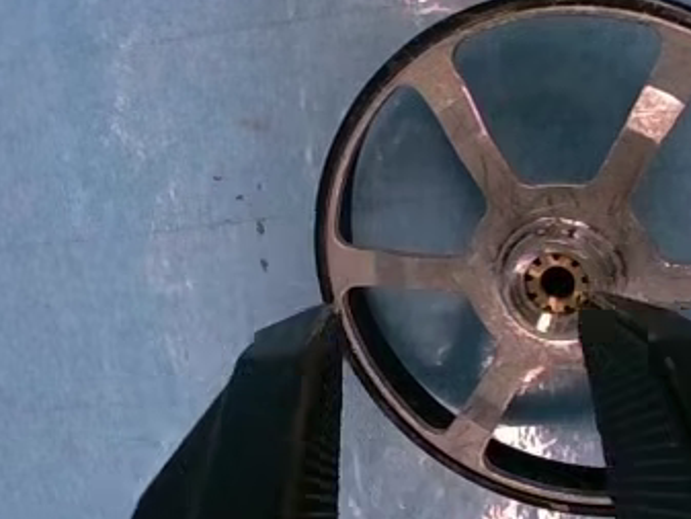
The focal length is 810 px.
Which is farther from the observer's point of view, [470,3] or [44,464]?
[44,464]

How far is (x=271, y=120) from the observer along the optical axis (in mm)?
141

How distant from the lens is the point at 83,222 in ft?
0.50

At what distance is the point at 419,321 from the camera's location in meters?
0.14

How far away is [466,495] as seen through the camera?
15.1 centimetres

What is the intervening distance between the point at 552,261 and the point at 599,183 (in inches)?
0.63

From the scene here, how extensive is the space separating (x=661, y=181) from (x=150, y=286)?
93 mm

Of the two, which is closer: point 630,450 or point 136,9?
point 630,450

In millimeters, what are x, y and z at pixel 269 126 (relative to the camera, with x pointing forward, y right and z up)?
(141, -13, 23)

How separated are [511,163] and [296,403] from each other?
0.07m

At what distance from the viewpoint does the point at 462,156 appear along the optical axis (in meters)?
0.13

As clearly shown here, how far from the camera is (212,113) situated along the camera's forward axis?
14.2 centimetres

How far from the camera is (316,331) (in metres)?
0.09

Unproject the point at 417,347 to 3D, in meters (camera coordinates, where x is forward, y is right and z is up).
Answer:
(0.147, 0.013, -0.016)

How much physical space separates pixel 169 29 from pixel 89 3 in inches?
0.59

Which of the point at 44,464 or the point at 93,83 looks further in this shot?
the point at 44,464

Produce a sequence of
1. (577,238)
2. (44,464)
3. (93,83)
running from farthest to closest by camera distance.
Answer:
(44,464) > (93,83) > (577,238)

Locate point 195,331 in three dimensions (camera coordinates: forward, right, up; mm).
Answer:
(155, -28, -13)

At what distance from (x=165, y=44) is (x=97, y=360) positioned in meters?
0.06

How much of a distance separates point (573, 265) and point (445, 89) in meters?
0.03

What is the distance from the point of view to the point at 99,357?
0.16m

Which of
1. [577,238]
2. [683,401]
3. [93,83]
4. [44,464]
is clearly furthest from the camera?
[44,464]

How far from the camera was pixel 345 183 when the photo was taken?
13.5 centimetres
